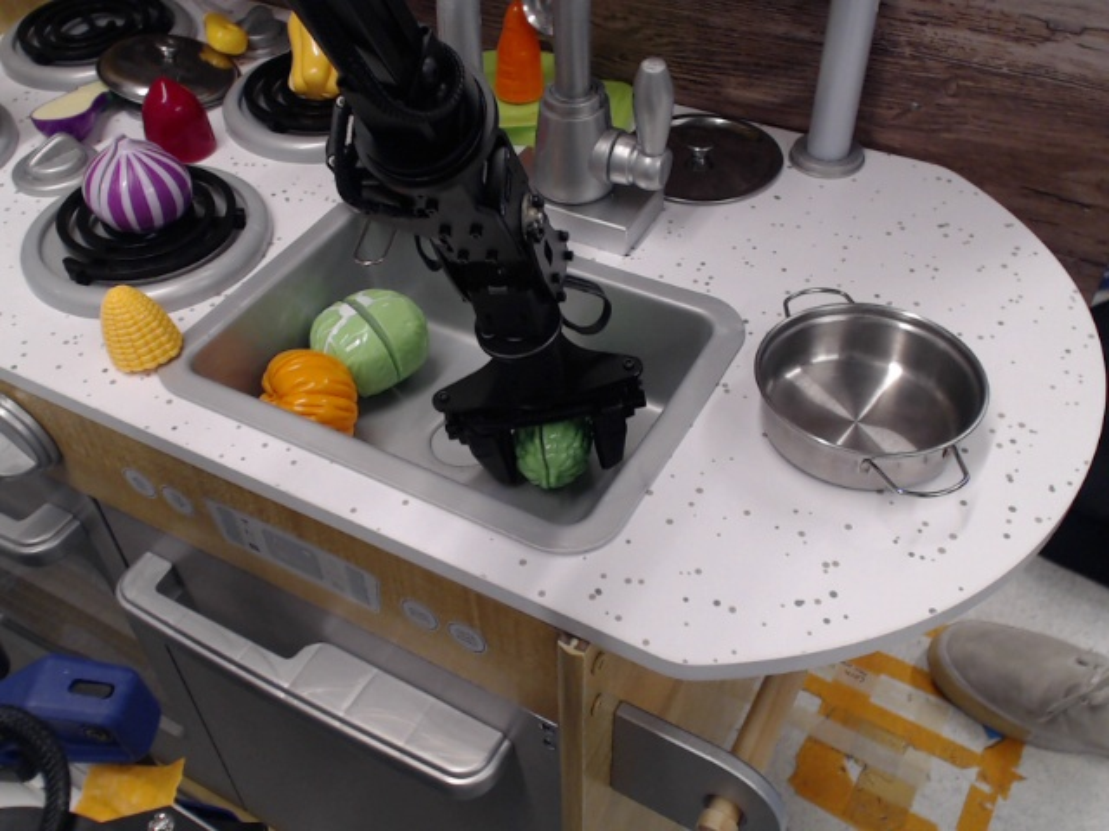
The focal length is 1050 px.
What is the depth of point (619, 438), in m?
0.527
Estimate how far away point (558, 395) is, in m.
0.500
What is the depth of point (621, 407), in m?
0.510
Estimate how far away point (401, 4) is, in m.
0.290
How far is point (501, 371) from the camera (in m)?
0.483
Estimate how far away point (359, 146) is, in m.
0.349
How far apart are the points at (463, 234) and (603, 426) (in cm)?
15.5
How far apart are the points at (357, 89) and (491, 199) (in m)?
0.084
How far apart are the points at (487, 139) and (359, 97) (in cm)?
4.7
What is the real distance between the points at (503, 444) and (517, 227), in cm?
17.2
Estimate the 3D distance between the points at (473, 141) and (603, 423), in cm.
20.8
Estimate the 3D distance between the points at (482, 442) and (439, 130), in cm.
22.3
